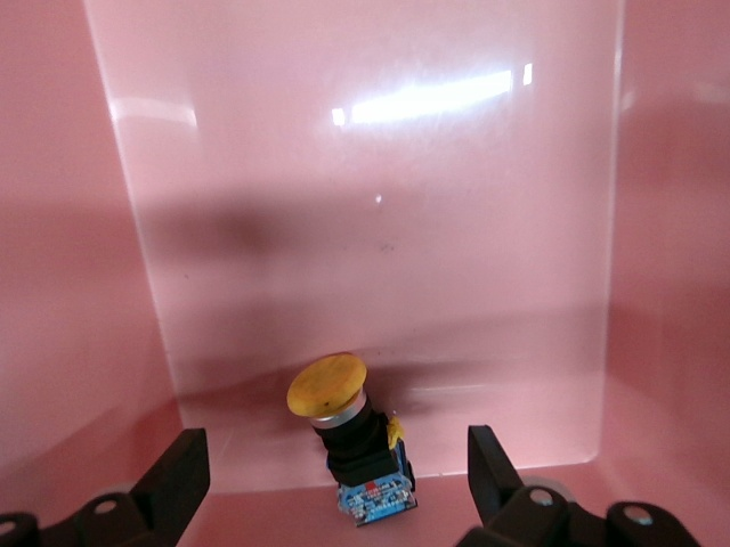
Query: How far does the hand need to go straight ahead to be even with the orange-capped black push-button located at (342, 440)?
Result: 3.3 cm
